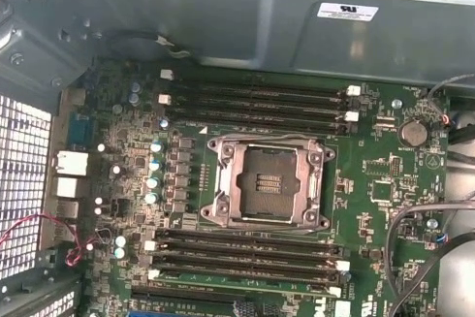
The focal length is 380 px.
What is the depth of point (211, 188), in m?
0.310
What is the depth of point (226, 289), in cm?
30.6
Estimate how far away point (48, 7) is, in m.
0.207
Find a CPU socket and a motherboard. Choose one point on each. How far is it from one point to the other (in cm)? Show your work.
CPU socket: pixel (268, 180), depth ≈ 30.7 cm
Motherboard: pixel (246, 190), depth ≈ 30.6 cm
Difference in the image plane ≈ 1.9 cm
Depth difference = 30.7 - 30.6 = 0.1 cm
Distance = √(difference in the image plane² + depth difference²) = √(1.9² + 0.1²) = 1.9 cm
